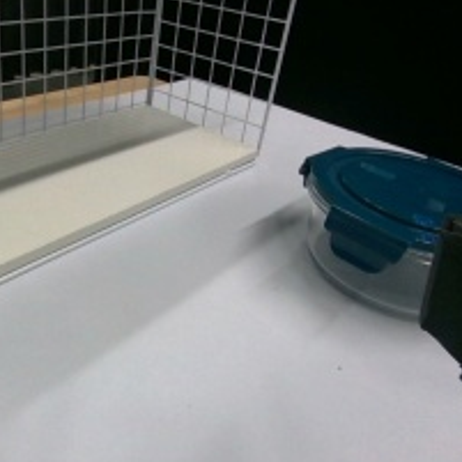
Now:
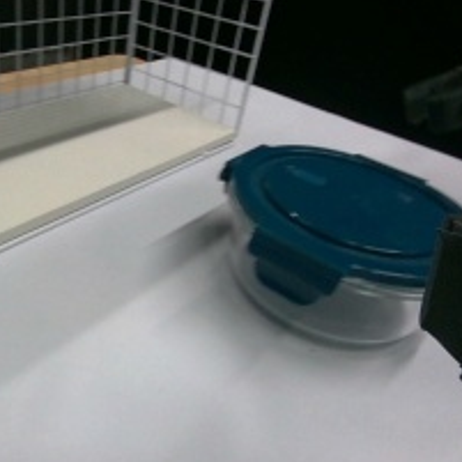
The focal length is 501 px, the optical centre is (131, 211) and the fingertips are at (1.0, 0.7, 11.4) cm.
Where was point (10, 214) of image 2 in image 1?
[40, 232]
